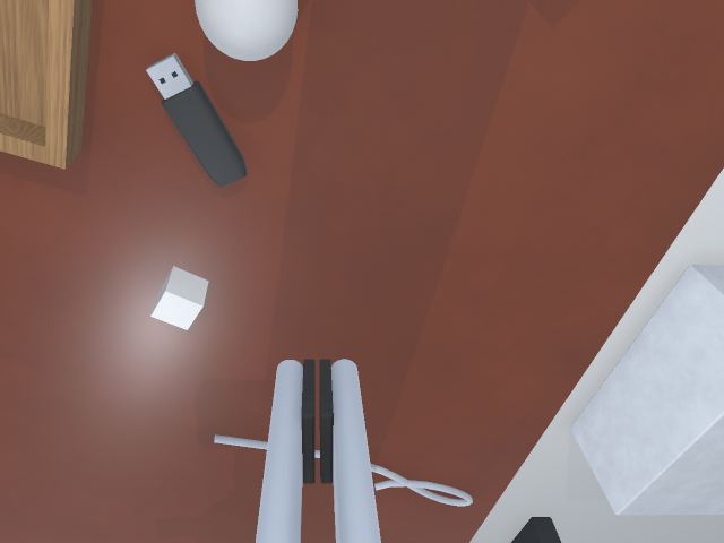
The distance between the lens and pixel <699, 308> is 118.9 centimeters.
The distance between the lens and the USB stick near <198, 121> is 17.5 centimeters.
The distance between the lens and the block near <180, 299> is 21.6 centimeters.
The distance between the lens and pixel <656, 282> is 125.1 centimeters.
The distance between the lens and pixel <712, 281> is 117.2 centimeters.
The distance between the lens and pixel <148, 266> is 22.5 centimeters.
